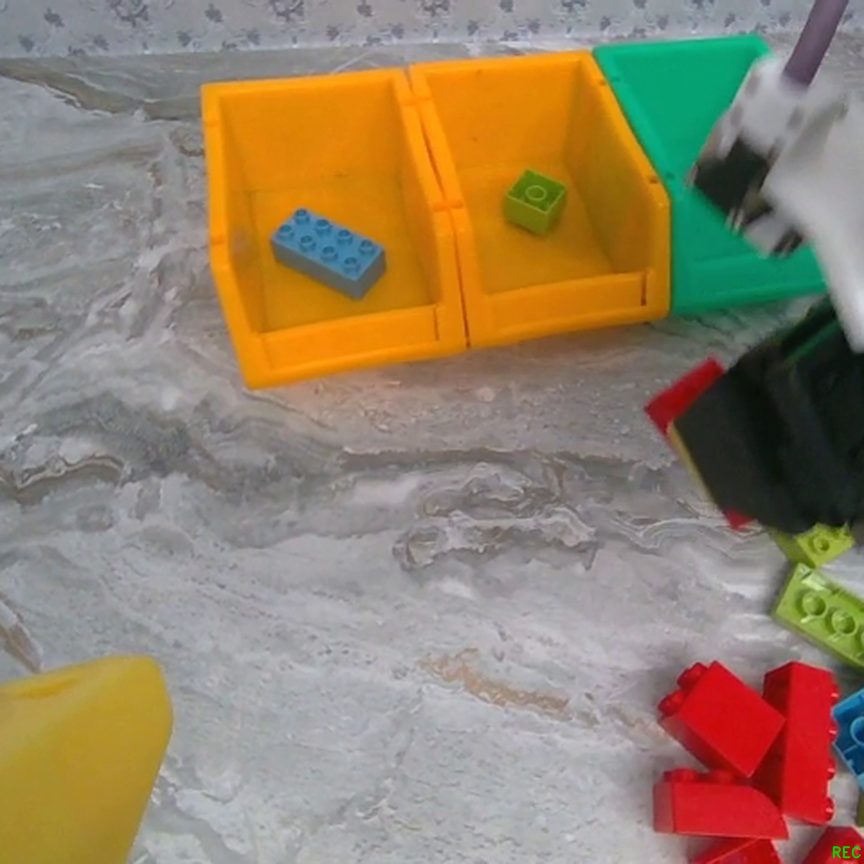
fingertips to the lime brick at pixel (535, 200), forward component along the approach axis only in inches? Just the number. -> 16.0
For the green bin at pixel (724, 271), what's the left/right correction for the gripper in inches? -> right by 4.8
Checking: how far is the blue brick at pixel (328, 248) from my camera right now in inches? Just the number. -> 16.7
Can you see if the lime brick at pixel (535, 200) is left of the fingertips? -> No
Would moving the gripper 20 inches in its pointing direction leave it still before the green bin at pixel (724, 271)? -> No
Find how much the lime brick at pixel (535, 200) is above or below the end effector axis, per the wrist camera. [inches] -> up by 0.4
